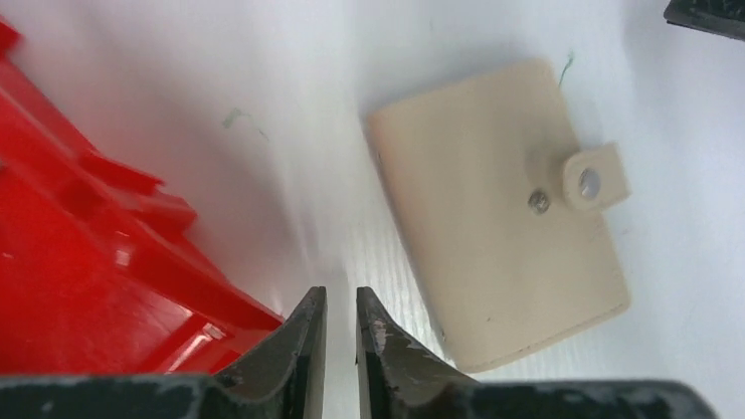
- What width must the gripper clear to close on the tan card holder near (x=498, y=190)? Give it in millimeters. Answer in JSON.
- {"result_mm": 80}
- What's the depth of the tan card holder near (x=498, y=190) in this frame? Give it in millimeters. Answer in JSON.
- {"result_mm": 159}
